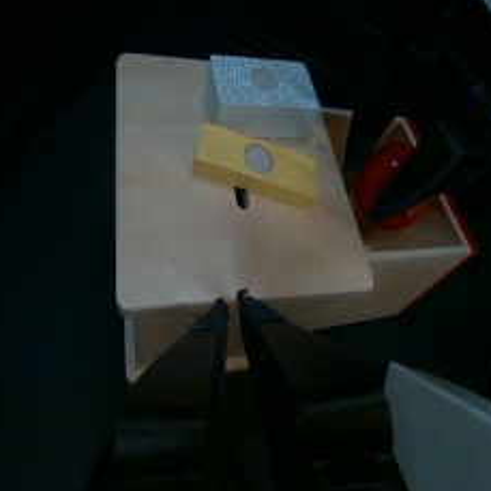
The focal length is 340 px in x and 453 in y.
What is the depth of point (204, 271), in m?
0.175
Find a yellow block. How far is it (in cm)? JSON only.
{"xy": [228, 157], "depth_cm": 19.6}
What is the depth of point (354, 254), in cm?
20.0
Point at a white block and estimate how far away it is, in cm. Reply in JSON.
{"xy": [256, 97], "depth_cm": 20.7}
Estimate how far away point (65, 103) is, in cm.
33.0
